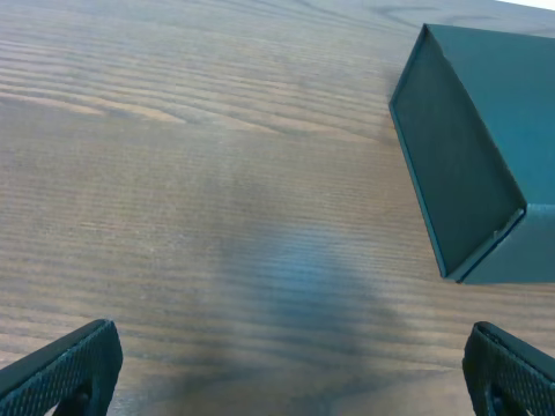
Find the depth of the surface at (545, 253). 0.210 meters
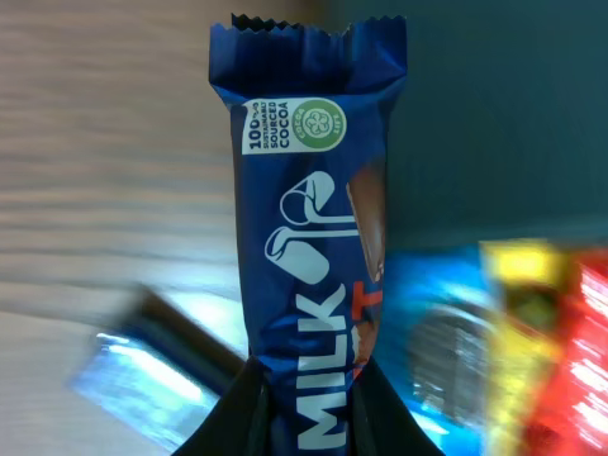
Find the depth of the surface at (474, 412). 0.141 meters
